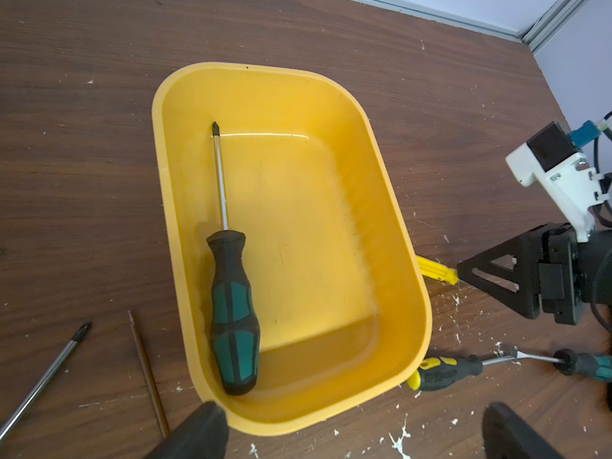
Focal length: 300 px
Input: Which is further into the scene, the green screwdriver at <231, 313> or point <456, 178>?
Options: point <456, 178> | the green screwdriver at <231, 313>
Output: point <456, 178>
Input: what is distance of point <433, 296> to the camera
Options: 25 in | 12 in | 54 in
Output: 12 in
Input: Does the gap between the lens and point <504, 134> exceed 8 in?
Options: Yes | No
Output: Yes
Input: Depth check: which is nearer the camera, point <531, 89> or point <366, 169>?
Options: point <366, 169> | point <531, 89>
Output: point <366, 169>
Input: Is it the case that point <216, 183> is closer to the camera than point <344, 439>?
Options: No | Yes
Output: No
